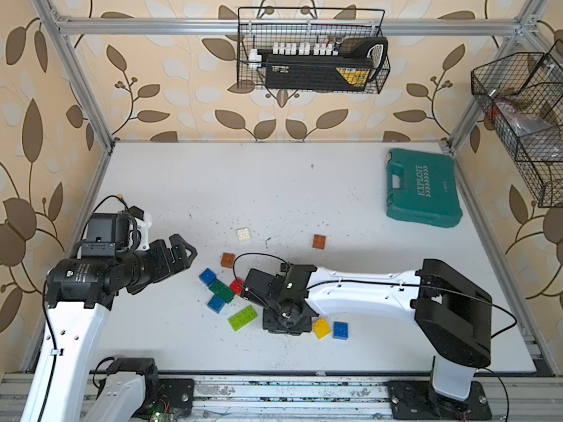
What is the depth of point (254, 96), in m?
1.12
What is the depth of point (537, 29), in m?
0.90
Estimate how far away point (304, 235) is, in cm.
100.9
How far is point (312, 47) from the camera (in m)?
0.83
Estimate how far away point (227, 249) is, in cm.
97.9
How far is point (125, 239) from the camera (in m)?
0.57
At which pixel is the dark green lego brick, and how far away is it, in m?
(222, 291), 0.897 m
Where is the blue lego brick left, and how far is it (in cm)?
(215, 303), 86.7 cm
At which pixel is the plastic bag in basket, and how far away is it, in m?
(537, 134), 0.705 m
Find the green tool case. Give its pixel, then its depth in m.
(423, 186), 1.040 m
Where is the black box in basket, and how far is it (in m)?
(357, 62), 0.841 m
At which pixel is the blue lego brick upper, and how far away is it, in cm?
(207, 276), 91.5 cm
